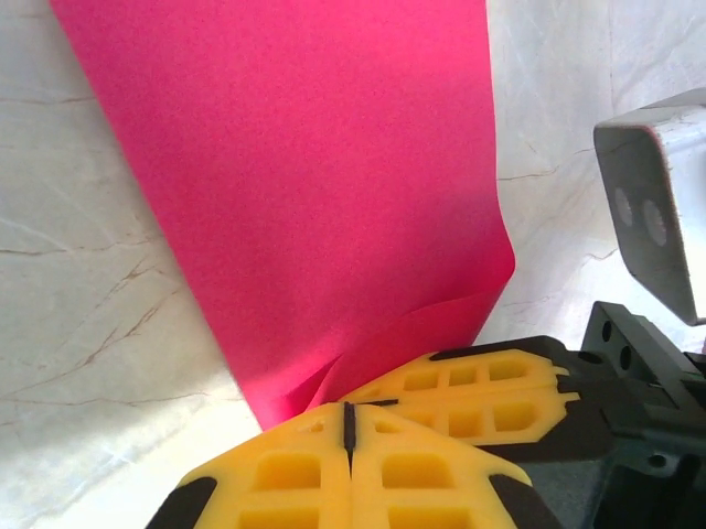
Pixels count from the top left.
The paper located at (319, 187) sits 9.8 cm from the camera.
In this photo, of point (597, 291) and point (313, 158), the one closer to the camera is point (313, 158).
Point (159, 452) appears at a camera distance of 9.8 cm.
The vector from point (516, 204) to the paper located at (319, 187) has a length of 7.8 cm.
In the comparison between point (410, 64) and point (516, 204), the closer to the camera is point (410, 64).
The actual distance between point (640, 287) and point (597, 291) is close to 5.1 cm.
Looking at point (255, 150) and point (640, 287), the camera sits closer to point (255, 150).
